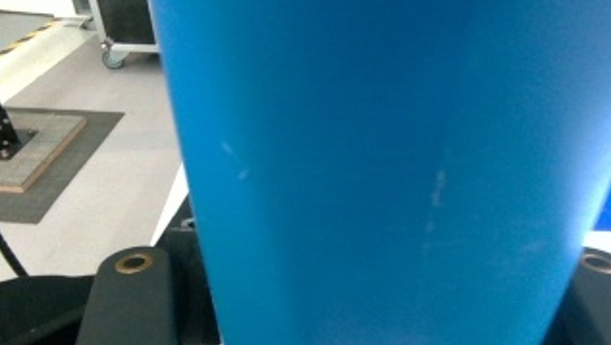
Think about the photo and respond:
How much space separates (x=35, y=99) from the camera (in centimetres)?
181.5

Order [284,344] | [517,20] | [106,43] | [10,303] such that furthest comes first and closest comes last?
1. [106,43]
2. [10,303]
3. [284,344]
4. [517,20]

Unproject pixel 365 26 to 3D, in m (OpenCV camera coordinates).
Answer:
(0.005, -0.012, 0.034)

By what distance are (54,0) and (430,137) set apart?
11.586 ft

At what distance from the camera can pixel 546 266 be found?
5.3 centimetres

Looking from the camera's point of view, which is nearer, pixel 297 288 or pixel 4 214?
pixel 297 288

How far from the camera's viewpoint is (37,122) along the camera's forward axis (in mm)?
1613

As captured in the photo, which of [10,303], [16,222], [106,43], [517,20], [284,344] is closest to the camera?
[517,20]

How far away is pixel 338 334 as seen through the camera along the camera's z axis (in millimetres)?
56

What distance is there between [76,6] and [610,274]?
3432mm

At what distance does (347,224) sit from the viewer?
4.5 cm

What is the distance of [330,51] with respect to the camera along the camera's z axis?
0.035m

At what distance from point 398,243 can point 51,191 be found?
150.9cm

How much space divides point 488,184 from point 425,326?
22 mm

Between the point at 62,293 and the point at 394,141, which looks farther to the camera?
the point at 62,293

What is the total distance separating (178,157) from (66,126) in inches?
19.55

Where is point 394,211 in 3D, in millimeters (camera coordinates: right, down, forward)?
(9, 4, 44)

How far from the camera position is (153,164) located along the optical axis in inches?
56.83

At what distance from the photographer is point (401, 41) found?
0.112ft

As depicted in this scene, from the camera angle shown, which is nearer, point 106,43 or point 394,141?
point 394,141

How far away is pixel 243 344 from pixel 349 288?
0.024m

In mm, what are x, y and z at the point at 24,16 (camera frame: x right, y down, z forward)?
(-1974, -1096, 2870)

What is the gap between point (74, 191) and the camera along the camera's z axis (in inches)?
51.82
